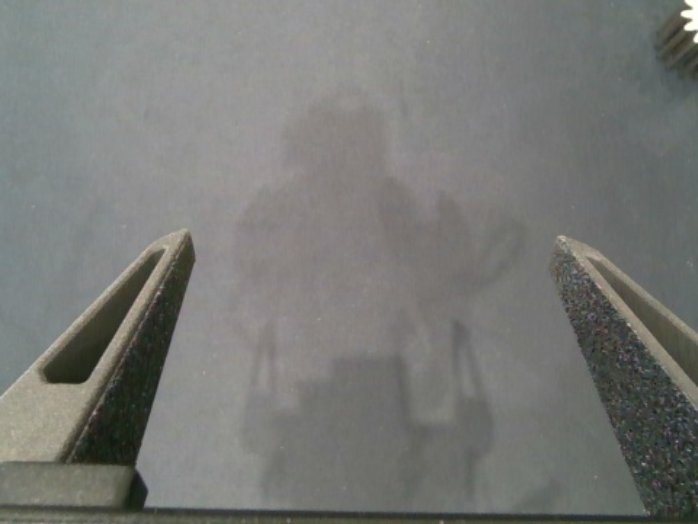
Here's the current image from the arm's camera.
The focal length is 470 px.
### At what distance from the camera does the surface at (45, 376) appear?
Approx. 77 millimeters

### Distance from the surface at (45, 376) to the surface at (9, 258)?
Approx. 249 millimeters

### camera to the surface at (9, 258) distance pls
Approx. 272 millimeters

